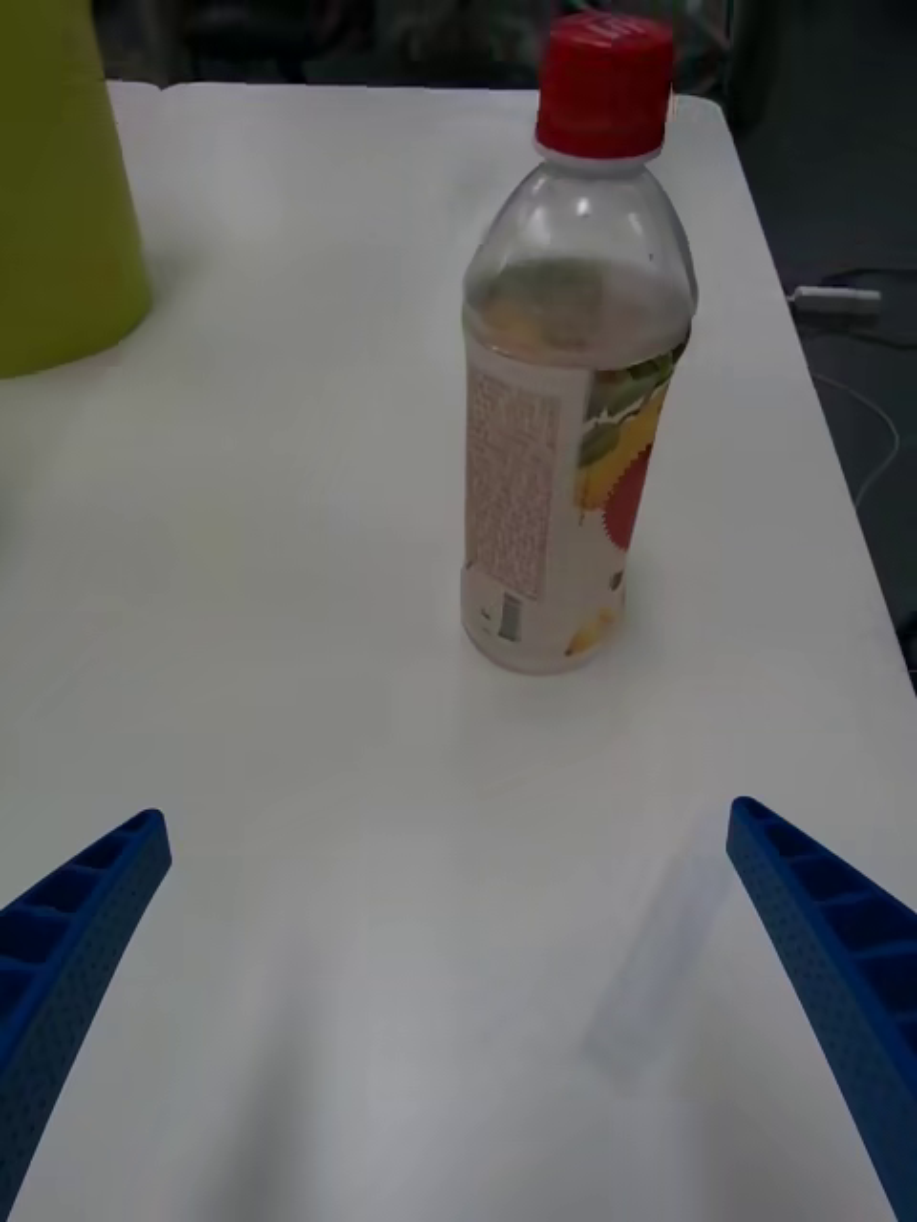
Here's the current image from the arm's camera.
From the image, estimate how long the plastic bottle really is. Use inches.

Roughly 8.3 inches

Let's figure out how wide the plastic bottle is. Use inches.

Roughly 2.5 inches

From where this photo was taken, how far away is the green bin? Use inches.

Roughly 15.7 inches

